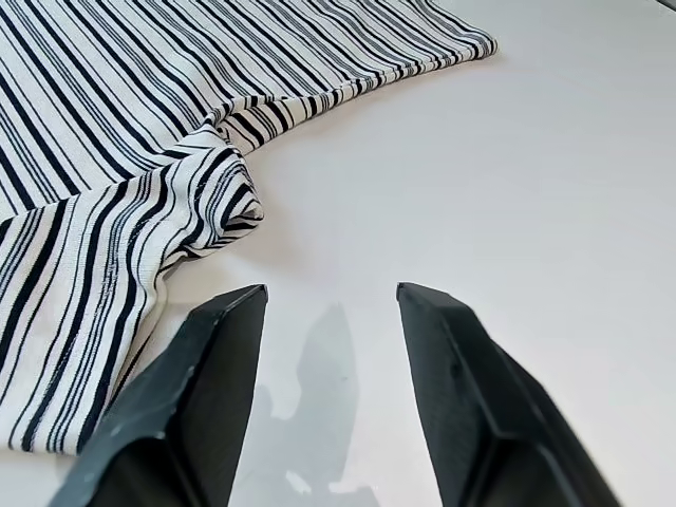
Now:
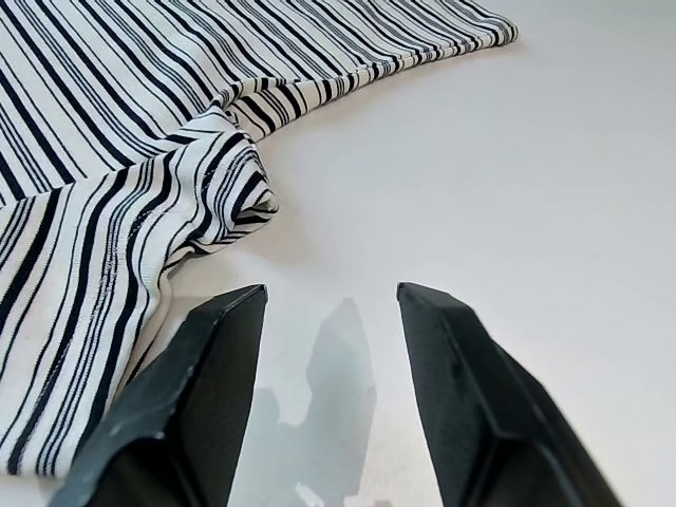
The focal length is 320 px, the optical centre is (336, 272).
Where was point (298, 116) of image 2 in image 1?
[285, 130]
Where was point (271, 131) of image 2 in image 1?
[260, 144]
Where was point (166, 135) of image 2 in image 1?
[163, 150]
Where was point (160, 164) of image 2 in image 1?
[156, 177]
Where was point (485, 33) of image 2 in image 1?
[465, 47]
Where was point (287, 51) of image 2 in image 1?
[277, 68]
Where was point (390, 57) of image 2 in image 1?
[373, 73]
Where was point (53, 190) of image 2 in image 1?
[60, 201]
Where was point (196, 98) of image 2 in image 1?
[192, 115]
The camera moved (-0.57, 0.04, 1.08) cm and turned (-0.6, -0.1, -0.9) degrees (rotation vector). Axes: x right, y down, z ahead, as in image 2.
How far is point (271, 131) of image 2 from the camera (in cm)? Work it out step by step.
Match in image 1: (260, 144)
Lens distortion: small
With the camera's turn undone = (260, 144) rotated by (0.6, 0.1, 0.9) degrees = (262, 139)
Shift in x = 262 - 271 = -9 px, too small to triangulate
Depth ≈ 18.3 cm
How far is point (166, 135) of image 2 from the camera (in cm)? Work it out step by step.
Match in image 1: (163, 150)
Lens distortion: small
With the camera's turn undone = (163, 150) rotated by (0.6, 0.1, 0.9) degrees = (165, 144)
Shift in y = 144 - 135 = 9 px, too small to triangulate
Depth ≈ 16.7 cm
